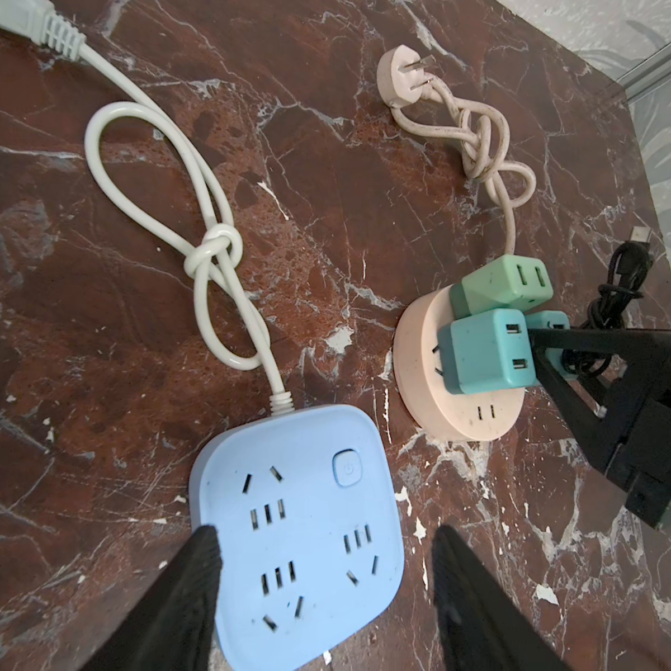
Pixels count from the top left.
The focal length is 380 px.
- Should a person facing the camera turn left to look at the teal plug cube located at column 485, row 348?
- yes
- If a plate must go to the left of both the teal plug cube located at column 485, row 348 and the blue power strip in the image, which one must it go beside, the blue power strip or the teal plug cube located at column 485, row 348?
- the blue power strip
